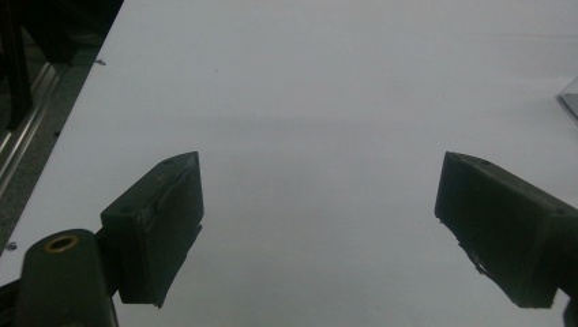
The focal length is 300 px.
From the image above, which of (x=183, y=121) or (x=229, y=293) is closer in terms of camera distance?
(x=229, y=293)

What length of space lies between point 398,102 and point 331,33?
84mm

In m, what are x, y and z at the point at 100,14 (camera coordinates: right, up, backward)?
(-0.714, 0.565, -1.109)

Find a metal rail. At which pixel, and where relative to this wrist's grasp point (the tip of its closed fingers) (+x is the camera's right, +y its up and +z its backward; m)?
(23, 146), offset (-0.842, 0.056, -0.809)

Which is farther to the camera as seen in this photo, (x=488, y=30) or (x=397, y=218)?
(x=488, y=30)

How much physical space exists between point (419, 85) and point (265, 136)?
0.120 m

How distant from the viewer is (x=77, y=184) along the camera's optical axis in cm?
14.6

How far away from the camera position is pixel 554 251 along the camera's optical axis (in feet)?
0.217

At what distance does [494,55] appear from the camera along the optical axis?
0.237 m

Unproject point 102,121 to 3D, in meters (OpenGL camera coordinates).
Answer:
(-0.107, 0.024, -0.169)

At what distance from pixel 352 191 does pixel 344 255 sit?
3.5 centimetres

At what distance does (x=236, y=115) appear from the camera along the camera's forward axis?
0.590 ft

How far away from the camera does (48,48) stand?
3.621 ft

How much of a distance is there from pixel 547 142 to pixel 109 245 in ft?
0.789

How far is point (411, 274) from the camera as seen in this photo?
13.4cm

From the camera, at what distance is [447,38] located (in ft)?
0.805

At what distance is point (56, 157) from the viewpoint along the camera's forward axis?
0.154 m

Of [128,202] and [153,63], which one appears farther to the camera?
[153,63]
